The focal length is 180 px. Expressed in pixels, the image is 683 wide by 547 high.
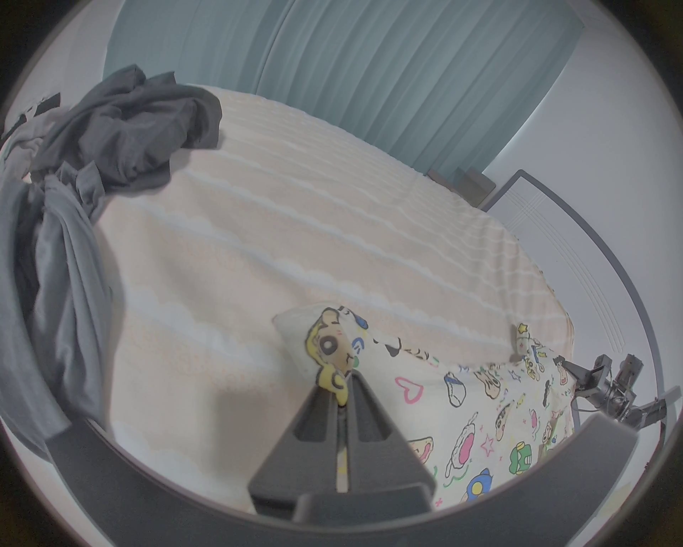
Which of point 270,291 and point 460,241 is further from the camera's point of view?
point 460,241

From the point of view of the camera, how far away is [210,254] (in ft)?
0.402

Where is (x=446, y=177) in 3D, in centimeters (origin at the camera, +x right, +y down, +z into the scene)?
(83.7, -76.8, 124.3)

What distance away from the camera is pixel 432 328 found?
0.183 metres

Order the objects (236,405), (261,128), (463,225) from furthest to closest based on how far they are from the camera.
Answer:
1. (463,225)
2. (261,128)
3. (236,405)

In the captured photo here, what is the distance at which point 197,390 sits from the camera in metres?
0.073

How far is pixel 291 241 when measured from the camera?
0.169m

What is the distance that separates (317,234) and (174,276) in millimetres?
134

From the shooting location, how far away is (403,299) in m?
0.190

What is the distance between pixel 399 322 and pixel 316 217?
14.7cm

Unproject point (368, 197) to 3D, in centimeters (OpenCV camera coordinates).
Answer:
(4.8, -13.6, 31.5)

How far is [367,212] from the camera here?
0.278 m

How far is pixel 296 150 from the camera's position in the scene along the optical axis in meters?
0.325

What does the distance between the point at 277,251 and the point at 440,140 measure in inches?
58.03

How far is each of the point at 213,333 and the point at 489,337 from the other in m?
0.341

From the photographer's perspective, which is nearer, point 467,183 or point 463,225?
point 463,225

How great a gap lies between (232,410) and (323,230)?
17.8 centimetres

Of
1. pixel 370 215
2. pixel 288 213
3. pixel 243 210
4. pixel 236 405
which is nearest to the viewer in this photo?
pixel 236 405

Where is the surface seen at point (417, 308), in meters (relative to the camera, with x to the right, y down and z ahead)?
(0.084, 0.038, 0.192)

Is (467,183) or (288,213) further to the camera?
(467,183)

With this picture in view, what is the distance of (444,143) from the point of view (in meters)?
1.039

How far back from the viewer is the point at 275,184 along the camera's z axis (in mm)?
218

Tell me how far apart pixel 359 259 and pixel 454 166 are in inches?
60.31
